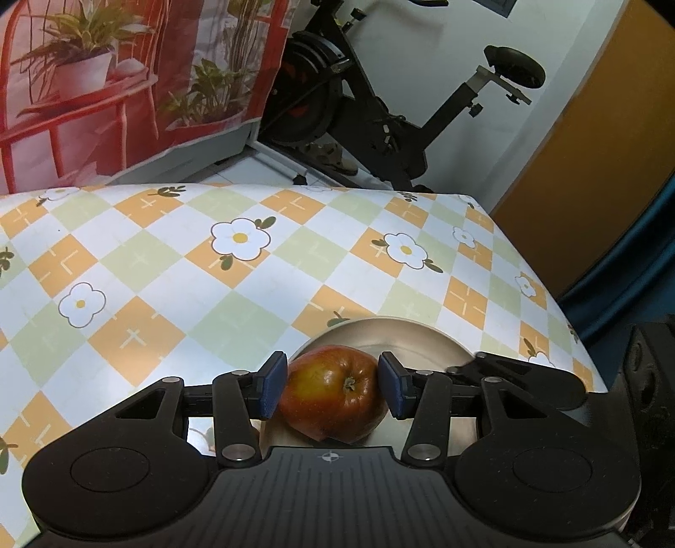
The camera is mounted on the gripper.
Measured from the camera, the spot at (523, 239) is 27.8 inches away.
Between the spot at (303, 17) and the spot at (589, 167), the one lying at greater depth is the spot at (303, 17).
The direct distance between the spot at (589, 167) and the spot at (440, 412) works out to 30.5 inches.
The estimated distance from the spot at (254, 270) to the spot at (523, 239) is 28.6 inches.
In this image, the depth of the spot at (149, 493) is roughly 1.7 inches.
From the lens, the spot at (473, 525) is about 1.5 inches away.
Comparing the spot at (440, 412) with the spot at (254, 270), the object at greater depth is the spot at (254, 270).
